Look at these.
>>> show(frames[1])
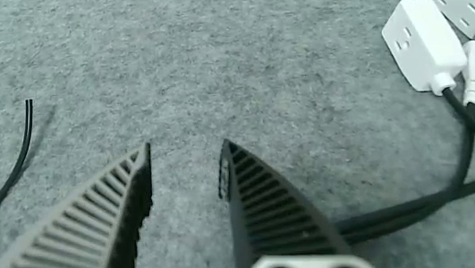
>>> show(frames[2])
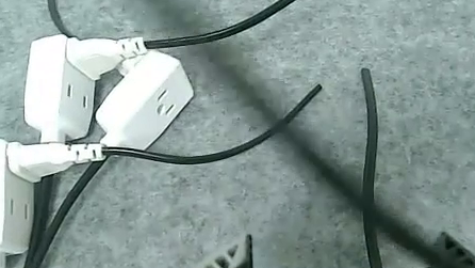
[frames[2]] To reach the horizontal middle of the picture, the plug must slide right.
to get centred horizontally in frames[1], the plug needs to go left.
